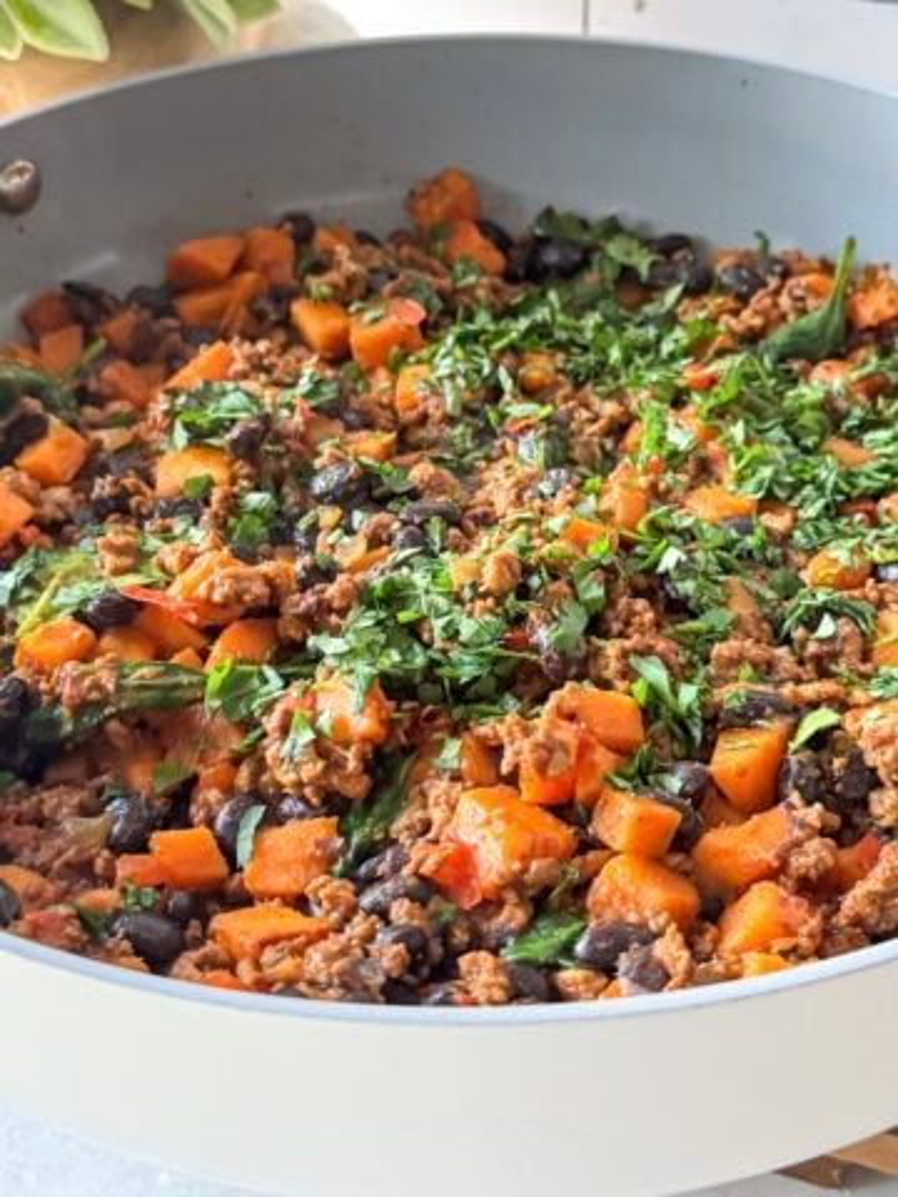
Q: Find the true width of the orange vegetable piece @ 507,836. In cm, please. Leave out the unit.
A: 1.9
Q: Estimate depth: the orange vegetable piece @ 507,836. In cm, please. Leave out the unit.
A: 49.5
